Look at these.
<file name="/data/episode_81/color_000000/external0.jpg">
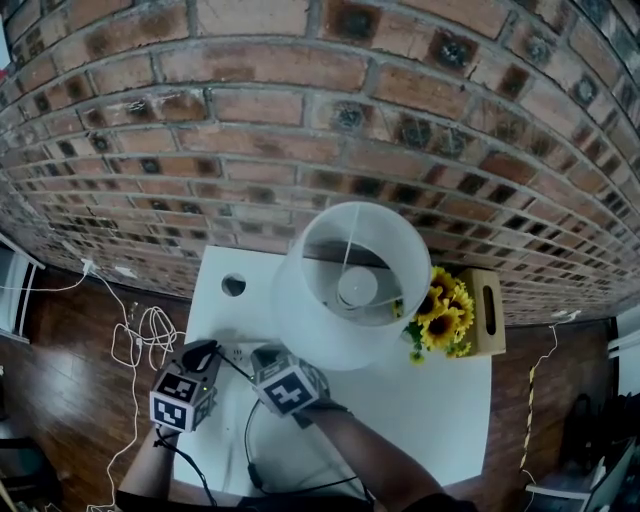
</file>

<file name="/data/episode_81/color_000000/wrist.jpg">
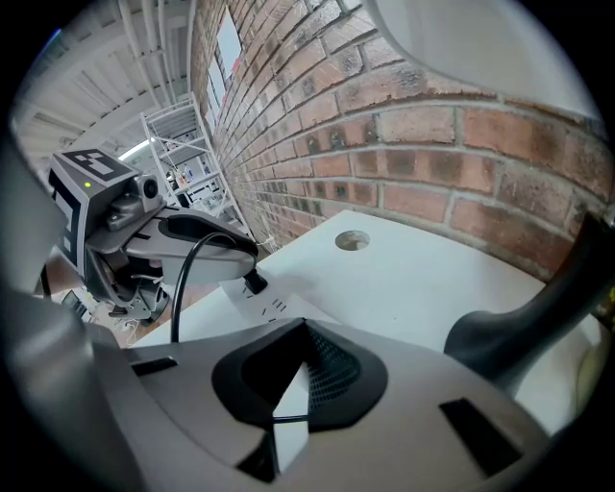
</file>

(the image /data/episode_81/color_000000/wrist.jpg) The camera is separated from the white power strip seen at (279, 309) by 5 in.
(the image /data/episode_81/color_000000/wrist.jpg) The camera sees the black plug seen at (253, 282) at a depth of 6 in.
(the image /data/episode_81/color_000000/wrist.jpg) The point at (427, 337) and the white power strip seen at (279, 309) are 6 in apart.
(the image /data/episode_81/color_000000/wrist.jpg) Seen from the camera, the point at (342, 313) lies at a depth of 5 in.
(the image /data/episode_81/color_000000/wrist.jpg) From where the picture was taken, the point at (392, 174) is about 8 in away.
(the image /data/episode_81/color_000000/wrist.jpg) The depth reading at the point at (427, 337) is 4 in.
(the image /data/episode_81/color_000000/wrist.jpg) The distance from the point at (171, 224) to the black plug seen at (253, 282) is 4 in.
